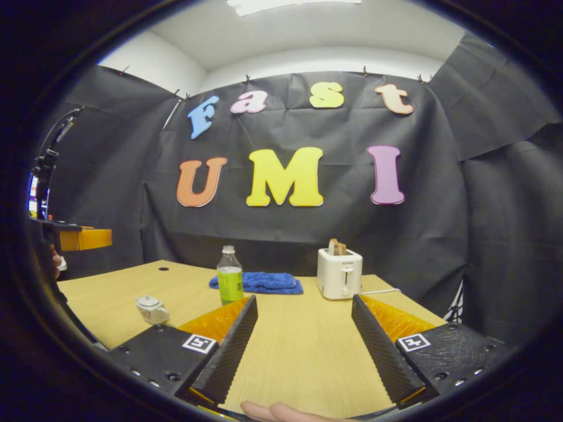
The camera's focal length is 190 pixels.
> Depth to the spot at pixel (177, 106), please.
130.0 centimeters
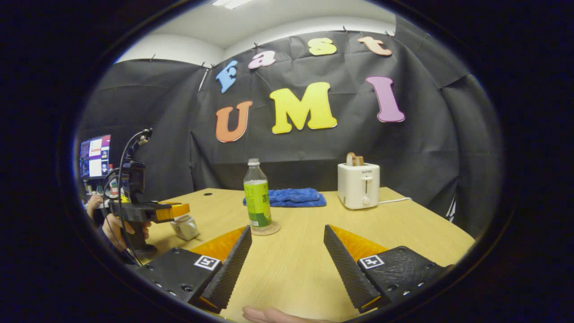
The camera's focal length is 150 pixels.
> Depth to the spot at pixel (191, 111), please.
107.5 centimeters
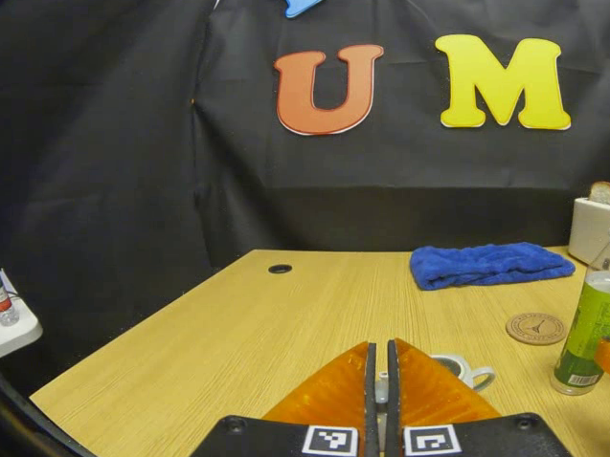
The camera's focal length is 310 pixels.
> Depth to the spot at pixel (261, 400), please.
27.1 centimeters
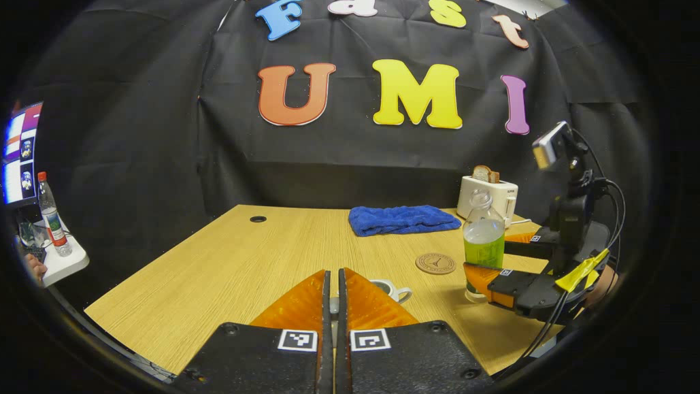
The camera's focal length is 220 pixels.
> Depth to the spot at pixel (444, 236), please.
56.0 centimeters
